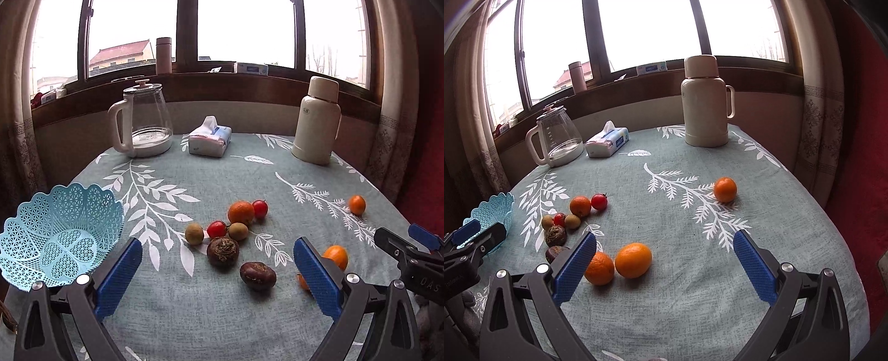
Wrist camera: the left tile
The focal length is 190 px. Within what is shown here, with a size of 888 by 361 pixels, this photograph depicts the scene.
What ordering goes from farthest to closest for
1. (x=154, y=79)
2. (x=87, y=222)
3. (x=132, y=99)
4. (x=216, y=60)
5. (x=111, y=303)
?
(x=216, y=60), (x=154, y=79), (x=132, y=99), (x=87, y=222), (x=111, y=303)

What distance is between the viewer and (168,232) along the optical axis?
0.854 ft

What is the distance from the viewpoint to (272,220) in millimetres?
294

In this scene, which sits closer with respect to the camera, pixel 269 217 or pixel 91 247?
pixel 91 247

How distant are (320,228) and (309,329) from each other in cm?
17.1

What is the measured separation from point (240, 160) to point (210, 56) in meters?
0.596

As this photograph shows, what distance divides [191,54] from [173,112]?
303mm

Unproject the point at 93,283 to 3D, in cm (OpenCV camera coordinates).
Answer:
(-5.7, 4.5, 6.0)

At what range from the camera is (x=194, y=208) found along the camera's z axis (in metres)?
0.310

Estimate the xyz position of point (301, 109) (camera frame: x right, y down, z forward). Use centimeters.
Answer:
(22.7, -20.4, 48.2)

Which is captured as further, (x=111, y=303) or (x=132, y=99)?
(x=132, y=99)

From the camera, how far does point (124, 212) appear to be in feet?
0.940

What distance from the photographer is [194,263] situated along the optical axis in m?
0.219

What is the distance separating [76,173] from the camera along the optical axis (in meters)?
0.749

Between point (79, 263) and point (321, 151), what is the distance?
1.928 feet

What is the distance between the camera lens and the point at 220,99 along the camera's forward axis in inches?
27.24

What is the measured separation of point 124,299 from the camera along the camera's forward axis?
0.158 metres

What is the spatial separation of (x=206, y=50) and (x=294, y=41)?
1.424 feet

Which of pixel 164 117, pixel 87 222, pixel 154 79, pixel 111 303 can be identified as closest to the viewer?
pixel 111 303

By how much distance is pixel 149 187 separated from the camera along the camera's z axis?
353 mm

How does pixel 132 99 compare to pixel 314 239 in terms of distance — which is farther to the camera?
pixel 132 99

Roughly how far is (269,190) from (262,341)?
0.906 feet

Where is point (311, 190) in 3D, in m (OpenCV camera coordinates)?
(0.191, 0.020, 0.369)
